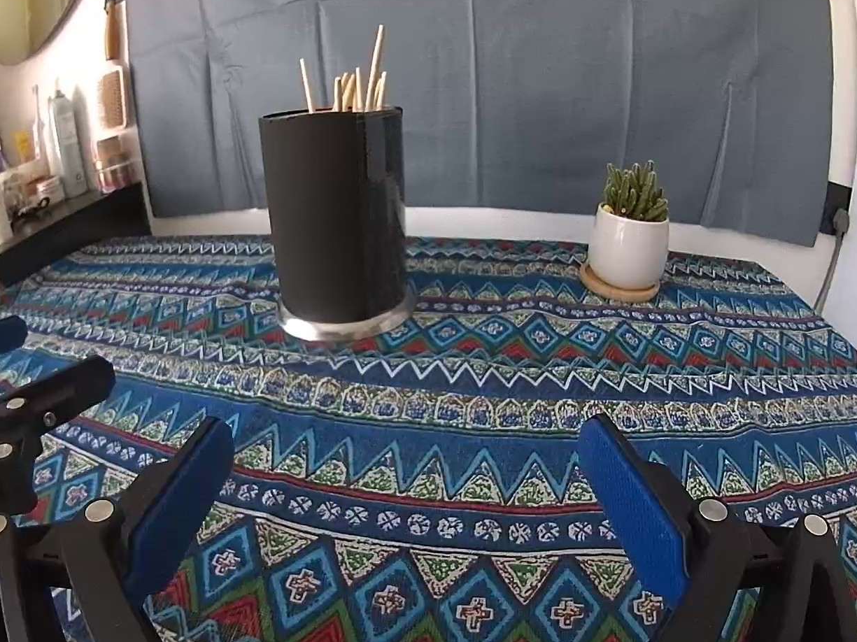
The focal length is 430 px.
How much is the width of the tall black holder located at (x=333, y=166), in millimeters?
Approximately 98 mm

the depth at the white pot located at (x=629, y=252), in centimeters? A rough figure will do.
Approximately 34 cm

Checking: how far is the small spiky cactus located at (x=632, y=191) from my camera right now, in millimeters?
Approximately 333 mm

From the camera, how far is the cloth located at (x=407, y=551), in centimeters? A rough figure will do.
Approximately 16 cm

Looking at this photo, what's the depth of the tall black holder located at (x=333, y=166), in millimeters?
Approximately 267 mm

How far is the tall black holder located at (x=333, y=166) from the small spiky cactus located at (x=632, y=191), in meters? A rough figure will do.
Approximately 0.26 m

